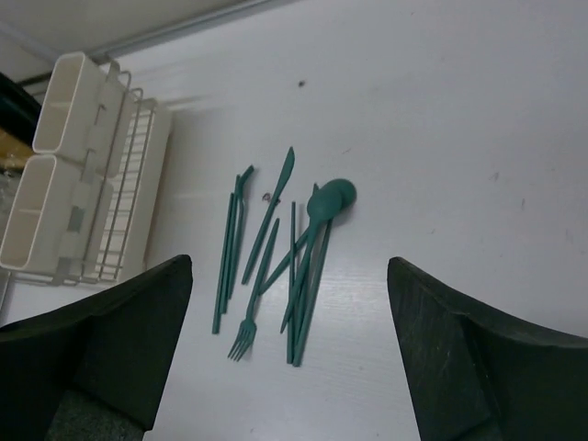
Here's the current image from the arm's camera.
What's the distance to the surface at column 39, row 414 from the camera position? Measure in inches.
~3 inches
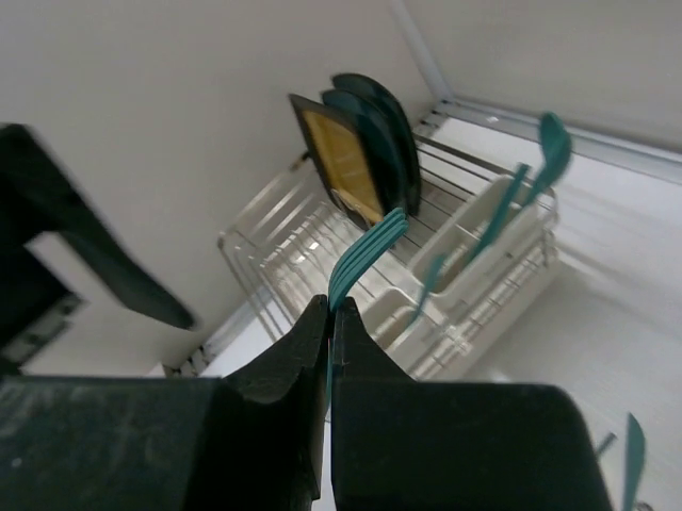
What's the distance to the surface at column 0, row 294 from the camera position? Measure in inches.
~8 inches
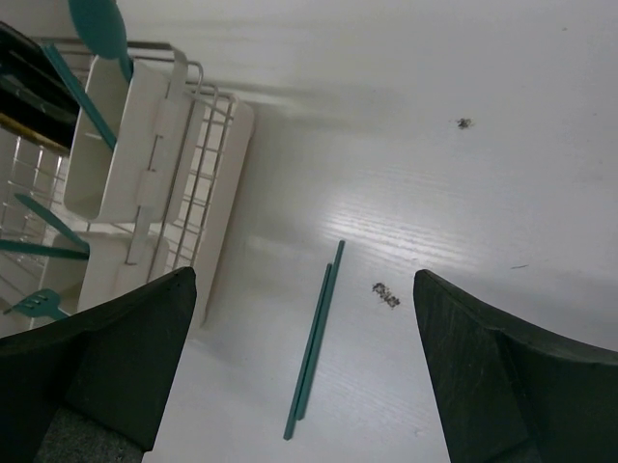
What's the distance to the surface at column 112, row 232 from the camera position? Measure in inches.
~12 inches
